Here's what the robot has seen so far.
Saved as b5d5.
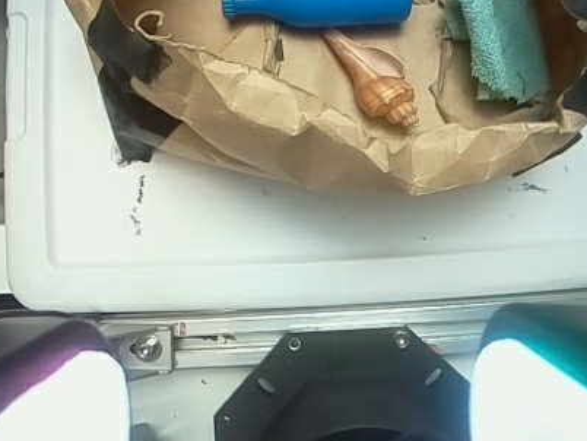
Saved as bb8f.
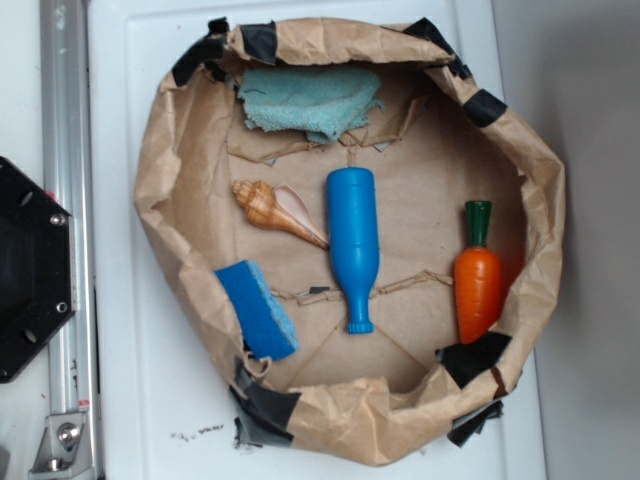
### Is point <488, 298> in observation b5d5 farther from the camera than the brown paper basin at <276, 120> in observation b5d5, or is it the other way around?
point <488, 298> in observation b5d5

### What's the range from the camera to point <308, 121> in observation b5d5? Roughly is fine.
roughly 179 mm

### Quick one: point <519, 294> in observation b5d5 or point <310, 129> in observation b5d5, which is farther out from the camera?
point <519, 294> in observation b5d5

